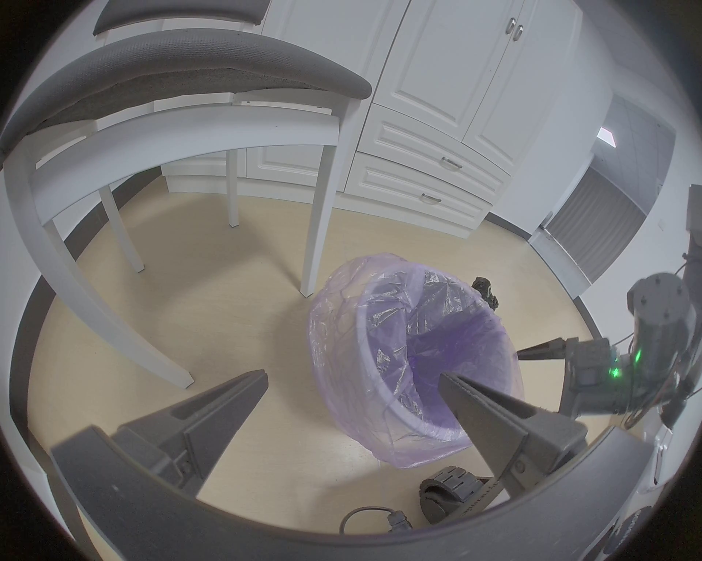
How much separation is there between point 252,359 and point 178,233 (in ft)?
1.633

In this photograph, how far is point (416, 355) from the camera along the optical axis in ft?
1.046

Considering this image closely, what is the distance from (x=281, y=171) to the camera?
64.5 centimetres

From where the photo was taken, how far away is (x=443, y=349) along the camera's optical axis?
12.01 inches

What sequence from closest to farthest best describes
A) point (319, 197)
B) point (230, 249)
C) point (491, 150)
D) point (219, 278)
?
point (319, 197)
point (219, 278)
point (230, 249)
point (491, 150)

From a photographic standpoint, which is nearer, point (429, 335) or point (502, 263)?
point (429, 335)

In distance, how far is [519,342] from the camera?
1.932ft

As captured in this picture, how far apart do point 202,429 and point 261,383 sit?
0.044m

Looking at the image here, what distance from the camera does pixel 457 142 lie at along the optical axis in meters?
0.594

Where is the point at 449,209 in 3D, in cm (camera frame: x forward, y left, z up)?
(85.3, -50.1, 36.6)

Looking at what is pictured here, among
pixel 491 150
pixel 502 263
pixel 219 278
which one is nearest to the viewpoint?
pixel 219 278

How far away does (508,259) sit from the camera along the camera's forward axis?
3.640ft

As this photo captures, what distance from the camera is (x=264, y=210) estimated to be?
668mm

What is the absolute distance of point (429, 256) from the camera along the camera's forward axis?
77.4cm

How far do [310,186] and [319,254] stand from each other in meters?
0.484

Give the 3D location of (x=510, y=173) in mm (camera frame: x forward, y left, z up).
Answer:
(685, -803, 541)

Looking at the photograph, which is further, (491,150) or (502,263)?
(502,263)

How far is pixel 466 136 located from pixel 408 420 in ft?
3.068

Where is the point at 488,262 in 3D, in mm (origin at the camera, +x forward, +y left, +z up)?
(946, -803, 112)

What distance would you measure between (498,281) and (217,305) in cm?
119.2

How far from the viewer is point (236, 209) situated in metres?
0.530

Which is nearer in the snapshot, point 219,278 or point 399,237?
point 219,278

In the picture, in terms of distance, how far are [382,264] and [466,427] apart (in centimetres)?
19.6
